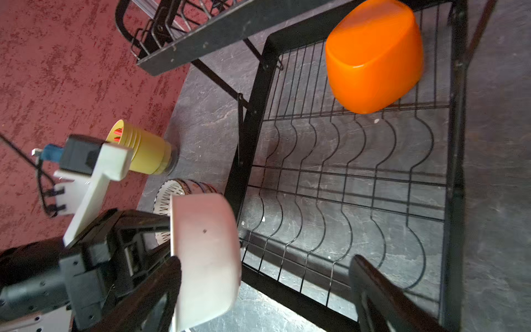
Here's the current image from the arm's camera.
Question: Quick one: in the image, is the orange bowl at column 375, row 58 down or up from the dish rack at column 343, row 183?
[a] up
[b] down
Answer: a

Question: If the gripper stays perfectly still, does the dish rack at column 343, row 183 have to move to the right to line up with it?
[a] Yes
[b] No
Answer: b

Question: Are the gripper's fingertips right or left of the orange bowl at column 375, row 58 from this viewpoint?
[a] left
[b] right
Answer: a

Question: Does a forward translation of 10 cm leave the gripper's fingertips short of the point level with the orange bowl at column 375, row 58?
[a] No
[b] Yes
Answer: b

